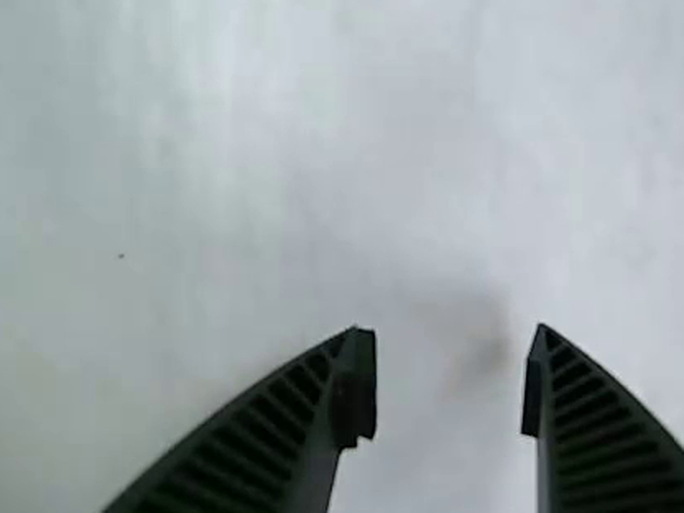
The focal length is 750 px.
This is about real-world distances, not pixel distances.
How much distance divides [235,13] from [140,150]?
0.031 m

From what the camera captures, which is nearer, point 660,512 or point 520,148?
point 660,512

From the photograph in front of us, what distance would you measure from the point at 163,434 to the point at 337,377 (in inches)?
2.42

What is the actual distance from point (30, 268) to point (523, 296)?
9.8 centimetres

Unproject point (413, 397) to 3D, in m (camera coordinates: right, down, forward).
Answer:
(0.015, 0.029, 0.152)

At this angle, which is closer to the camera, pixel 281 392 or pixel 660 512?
pixel 660 512

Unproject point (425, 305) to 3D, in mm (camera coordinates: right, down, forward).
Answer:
(17, 10, 149)

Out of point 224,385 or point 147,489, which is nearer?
point 147,489

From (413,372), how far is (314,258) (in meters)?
0.031

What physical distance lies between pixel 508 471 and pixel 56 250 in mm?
102

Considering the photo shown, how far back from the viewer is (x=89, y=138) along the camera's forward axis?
145 millimetres

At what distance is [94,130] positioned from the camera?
0.472ft

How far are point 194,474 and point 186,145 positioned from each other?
7.1cm

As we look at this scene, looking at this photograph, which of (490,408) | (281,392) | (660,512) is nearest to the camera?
(660,512)

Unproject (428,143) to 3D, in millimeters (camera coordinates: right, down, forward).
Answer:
(17, -22, 143)

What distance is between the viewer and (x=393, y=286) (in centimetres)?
14.8

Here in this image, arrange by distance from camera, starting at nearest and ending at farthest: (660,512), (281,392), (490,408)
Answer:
(660,512) → (281,392) → (490,408)

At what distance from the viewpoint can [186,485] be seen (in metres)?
0.090

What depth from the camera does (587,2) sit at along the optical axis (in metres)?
0.135

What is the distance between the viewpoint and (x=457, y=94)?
0.140 metres

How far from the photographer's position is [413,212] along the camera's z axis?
0.145 m

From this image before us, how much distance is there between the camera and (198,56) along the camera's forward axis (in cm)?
14.0

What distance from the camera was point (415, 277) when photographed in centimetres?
14.8
